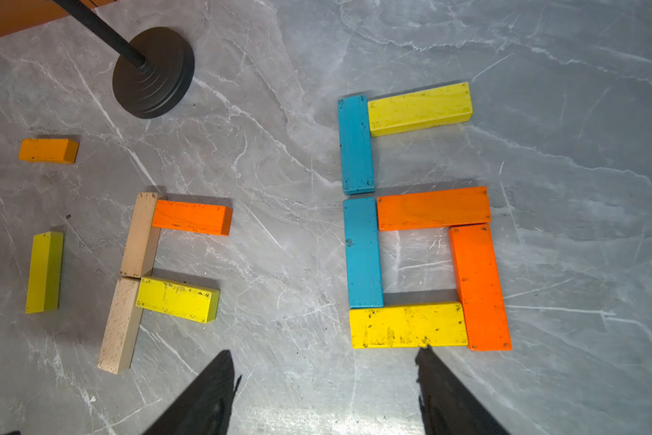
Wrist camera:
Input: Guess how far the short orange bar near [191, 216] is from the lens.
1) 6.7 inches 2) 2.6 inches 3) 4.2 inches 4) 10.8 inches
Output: 4)
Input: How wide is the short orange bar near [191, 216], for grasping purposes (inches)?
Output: 1.1 inches
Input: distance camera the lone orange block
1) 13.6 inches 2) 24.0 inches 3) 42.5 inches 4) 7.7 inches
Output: 1)
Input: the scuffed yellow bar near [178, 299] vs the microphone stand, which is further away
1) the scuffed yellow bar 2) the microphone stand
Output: 2)
